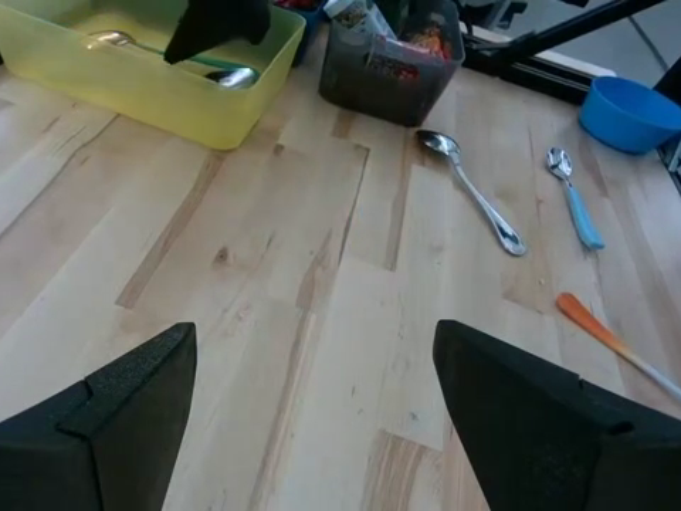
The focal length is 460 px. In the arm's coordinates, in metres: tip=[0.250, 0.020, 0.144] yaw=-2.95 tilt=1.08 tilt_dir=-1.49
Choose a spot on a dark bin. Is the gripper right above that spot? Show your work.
Dark bin: pixel (393, 98)
Going straight down, the gripper lands at: (236, 507)
Error right in the picture ≈ 0.142 m
Error up in the picture ≈ 0.387 m
Picture right, in the arm's axes = (cos(yaw), sin(yaw)) = (cos(-2.95), sin(-2.95)) = (-0.982, -0.190)
Picture up, in the arm's axes = (-sin(yaw), cos(yaw)) = (0.190, -0.982)
Move = error right · picture right + error up · picture up = 0.142 · (-0.982, -0.190) + 0.387 · (0.190, -0.982) = (-0.066, -0.407) m
New position = tip + move = (0.250, 0.020) + (-0.066, -0.407) = (0.184, -0.387) m
Length of the move = √((-0.066)² + (-0.407)²) = 0.412 m
Lined up (within 0.02 m)? 0.412 ≥ 0.02, so no
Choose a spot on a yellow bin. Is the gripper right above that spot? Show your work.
Yellow bin: pixel (119, 77)
Going straight down, the gripper lands at: (236, 507)
Error right in the picture ≈ -0.121 m
Error up in the picture ≈ 0.313 m
Picture right, in the arm's axes = (cos(yaw), sin(yaw)) = (cos(-2.95), sin(-2.95)) = (-0.982, -0.190)
Picture up, in the arm's axes = (-sin(yaw), cos(yaw)) = (0.190, -0.982)
Move = error right · picture right + error up · picture up = -0.121 · (-0.982, -0.190) + 0.313 · (0.190, -0.982) = (0.178, -0.284) m
New position = tip + move = (0.250, 0.020) + (0.178, -0.284) = (0.428, -0.264) m
Length of the move = √(0.178² + (-0.284)²) = 0.335 m
Lined up (within 0.02 m)? 0.335 ≥ 0.02, so no
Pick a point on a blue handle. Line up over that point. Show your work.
Blue handle: pixel (589, 234)
Going straight down, the gripper lands at: (236, 507)
Error right in the picture ≈ 0.316 m
Error up in the picture ≈ 0.237 m
Picture right, in the arm's axes = (cos(yaw), sin(yaw)) = (cos(-2.95), sin(-2.95)) = (-0.982, -0.190)
Picture up, in the arm's axes = (-sin(yaw), cos(yaw)) = (0.190, -0.982)
Move = error right · picture right + error up · picture up = 0.316 · (-0.982, -0.190) + 0.237 · (0.190, -0.982) = (-0.265, -0.293) m
New position = tip + move = (0.250, 0.020) + (-0.265, -0.293) = (-0.015, -0.273) m
Length of the move = √((-0.265)² + (-0.293)²) = 0.395 m
Already lined up (within 0.02 m)? 0.395 ≥ 0.02, so no
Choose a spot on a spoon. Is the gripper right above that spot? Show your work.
Spoon: pixel (437, 141)
Going straight down, the gripper lands at: (236, 507)
Error right in the picture ≈ 0.189 m
Error up in the picture ≈ 0.346 m
Picture right, in the arm's axes = (cos(yaw), sin(yaw)) = (cos(-2.95), sin(-2.95)) = (-0.982, -0.190)
Picture up, in the arm's axes = (-sin(yaw), cos(yaw)) = (0.190, -0.982)
Move = error right · picture right + error up · picture up = 0.189 · (-0.982, -0.190) + 0.346 · (0.190, -0.982) = (-0.120, -0.376) m
New position = tip + move = (0.250, 0.020) + (-0.120, -0.376) = (0.130, -0.356) m
Length of the move = √((-0.120)² + (-0.376)²) = 0.395 m
Lined up (within 0.02 m)? 0.395 ≥ 0.02, so no
